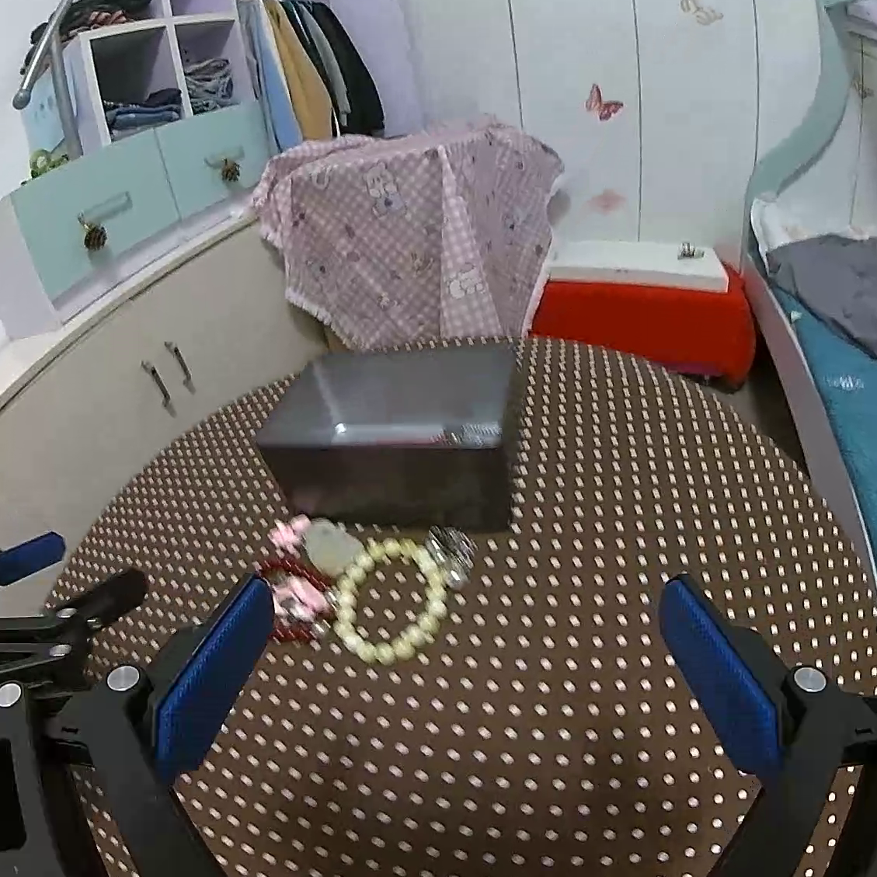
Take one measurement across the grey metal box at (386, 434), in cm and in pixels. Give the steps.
True size ≈ 11.0 cm
Endpoints: (381, 524), (391, 352)
Apparent size = sqrt((391 - 381)^2 + (524 - 352)^2) = 172 px
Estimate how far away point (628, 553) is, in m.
0.247
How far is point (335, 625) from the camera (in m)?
0.237
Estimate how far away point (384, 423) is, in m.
0.252
